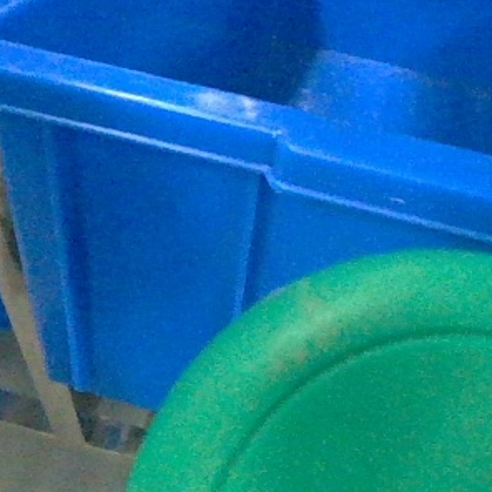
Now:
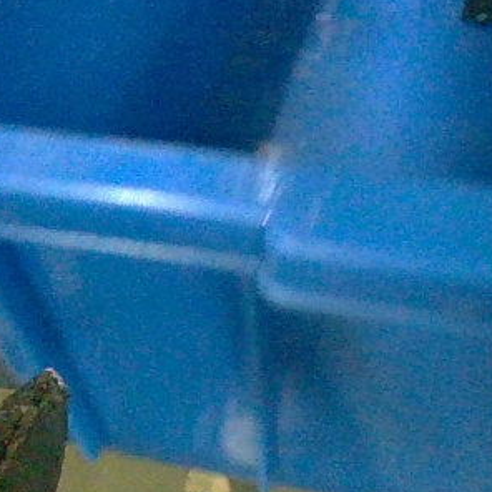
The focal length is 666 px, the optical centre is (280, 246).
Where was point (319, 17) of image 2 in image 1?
[303, 90]
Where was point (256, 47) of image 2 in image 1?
hidden
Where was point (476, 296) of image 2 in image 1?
[408, 192]
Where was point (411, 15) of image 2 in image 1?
[378, 102]
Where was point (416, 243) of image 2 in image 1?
[374, 156]
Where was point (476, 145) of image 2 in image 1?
hidden
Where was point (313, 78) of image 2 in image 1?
hidden
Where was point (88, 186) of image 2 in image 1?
[164, 101]
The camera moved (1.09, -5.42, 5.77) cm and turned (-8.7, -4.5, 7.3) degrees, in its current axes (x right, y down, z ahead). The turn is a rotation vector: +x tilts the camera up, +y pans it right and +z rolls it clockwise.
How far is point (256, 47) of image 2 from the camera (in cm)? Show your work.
Match in image 1: hidden, so can't triangulate
Estimated depth ≈ 46.9 cm
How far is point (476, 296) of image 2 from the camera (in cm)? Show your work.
Match in image 1: (408, 192)
Lens distortion: small
Corrected for the turn = (408, 192) rotated by (8.7, 4.5, -7.3) degrees = (452, 66)
Parallax in y = 66 - 296 = -230 px
Pixels from centre = 66 - 246 = -180 px
Depth = (focal length * move down - pixels from centre * move ahead) / parallax = (666 * (-5.42) - (-180) * 5.77) / (-230) = (-3609.72 - (-1038.6)) / (-230) = -2571.12 / (-230) = 11.2 cm
